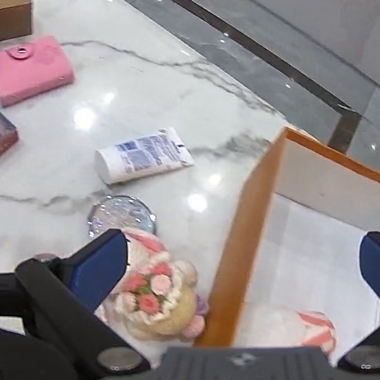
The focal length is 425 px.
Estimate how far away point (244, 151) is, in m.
0.539
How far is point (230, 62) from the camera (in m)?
1.217
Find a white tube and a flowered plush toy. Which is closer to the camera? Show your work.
White tube: pixel (142, 155), depth ~ 45.9 cm
Flowered plush toy: pixel (154, 294), depth ~ 32.0 cm
Compare the depths: 32.0 < 45.9
Closer: flowered plush toy
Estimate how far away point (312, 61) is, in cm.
135.5
